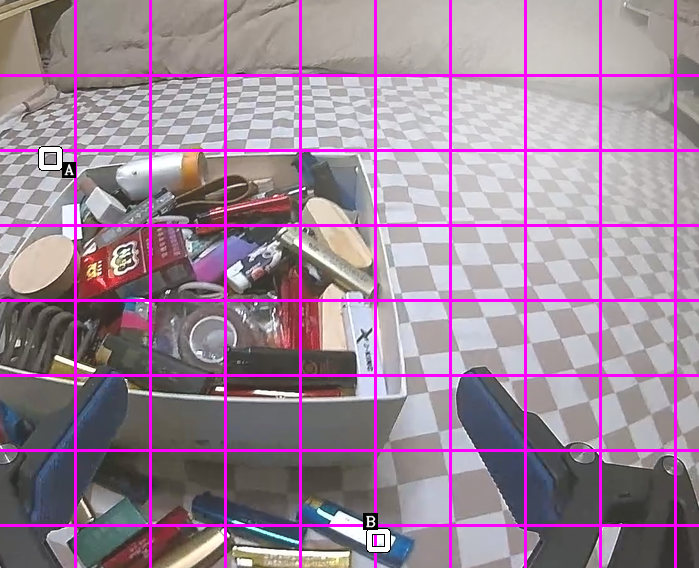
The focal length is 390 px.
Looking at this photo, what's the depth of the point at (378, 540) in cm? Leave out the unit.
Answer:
21.7
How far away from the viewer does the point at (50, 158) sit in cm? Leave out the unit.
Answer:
52.6
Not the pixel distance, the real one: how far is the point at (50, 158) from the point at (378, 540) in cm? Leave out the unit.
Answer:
75.3
